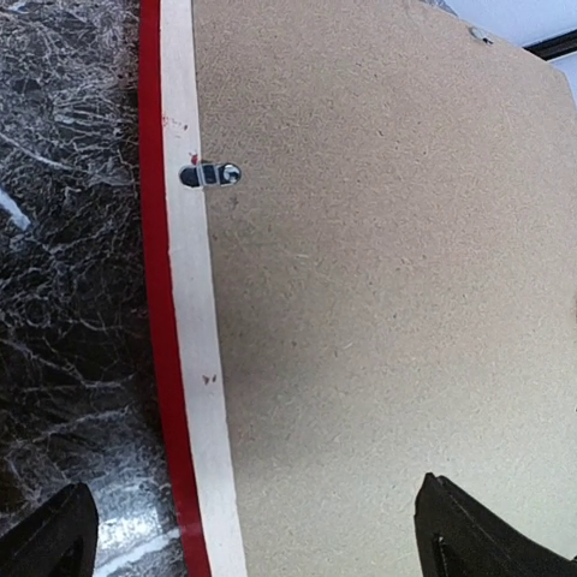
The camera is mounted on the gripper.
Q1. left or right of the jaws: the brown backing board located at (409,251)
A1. right

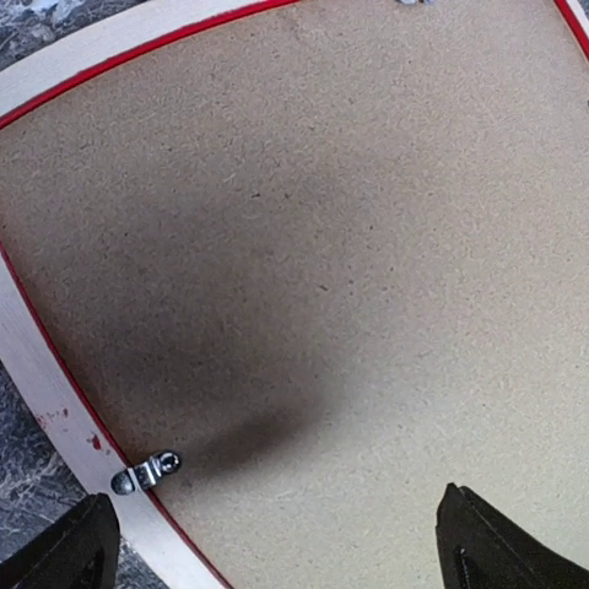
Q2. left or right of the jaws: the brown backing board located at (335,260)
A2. right

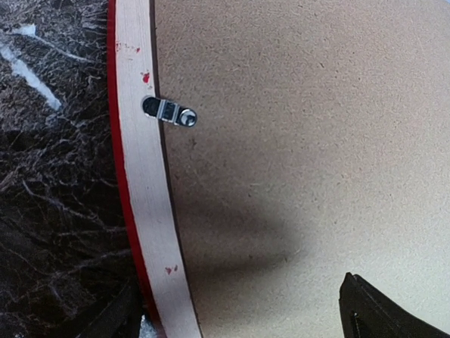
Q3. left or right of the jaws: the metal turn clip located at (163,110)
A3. left

